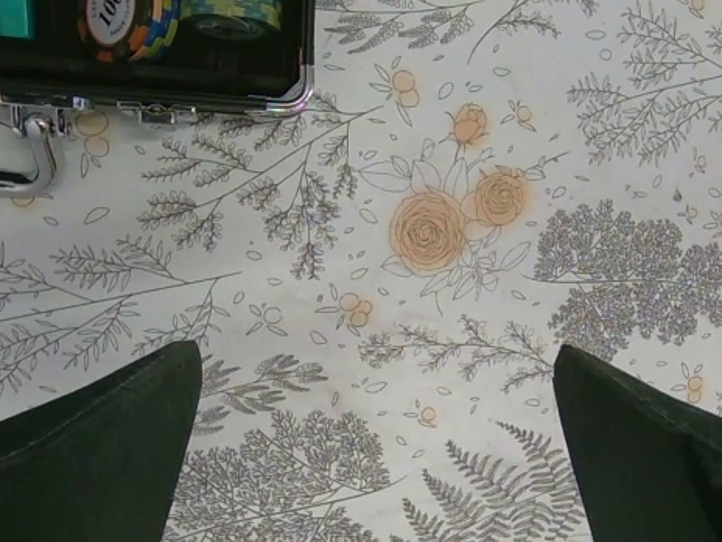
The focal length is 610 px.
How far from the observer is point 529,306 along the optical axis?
31.6 cm

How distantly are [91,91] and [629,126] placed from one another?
0.845ft

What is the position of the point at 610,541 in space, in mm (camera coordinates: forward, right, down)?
(111, 47, 51)

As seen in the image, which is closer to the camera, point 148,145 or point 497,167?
point 148,145

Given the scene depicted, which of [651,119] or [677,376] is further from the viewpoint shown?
[677,376]

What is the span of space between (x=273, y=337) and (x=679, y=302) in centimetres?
22.6

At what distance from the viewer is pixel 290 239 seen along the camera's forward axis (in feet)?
0.940

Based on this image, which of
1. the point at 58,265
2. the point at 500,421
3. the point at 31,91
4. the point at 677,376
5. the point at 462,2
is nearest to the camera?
the point at 31,91

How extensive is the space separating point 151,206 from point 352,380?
124mm

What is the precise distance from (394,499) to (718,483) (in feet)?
0.833

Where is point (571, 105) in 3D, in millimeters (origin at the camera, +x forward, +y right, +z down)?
(309, 108, -85)

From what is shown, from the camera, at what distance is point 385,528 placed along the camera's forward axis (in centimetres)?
31.2

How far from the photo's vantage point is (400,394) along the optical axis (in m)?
0.306

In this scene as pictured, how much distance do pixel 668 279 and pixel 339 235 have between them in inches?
7.37

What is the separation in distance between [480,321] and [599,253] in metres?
0.076

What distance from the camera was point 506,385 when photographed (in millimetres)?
318

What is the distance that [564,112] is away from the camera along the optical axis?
30.9cm

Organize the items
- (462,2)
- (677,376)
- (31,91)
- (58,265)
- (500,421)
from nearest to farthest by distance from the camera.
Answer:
(31,91) < (58,265) < (462,2) < (500,421) < (677,376)

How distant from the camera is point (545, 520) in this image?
0.333m

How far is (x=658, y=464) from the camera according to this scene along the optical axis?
0.093 metres

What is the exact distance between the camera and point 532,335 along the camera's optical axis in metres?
0.319

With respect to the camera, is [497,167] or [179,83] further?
[497,167]

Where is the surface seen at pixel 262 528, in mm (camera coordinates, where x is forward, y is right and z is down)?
(298, -48, 127)
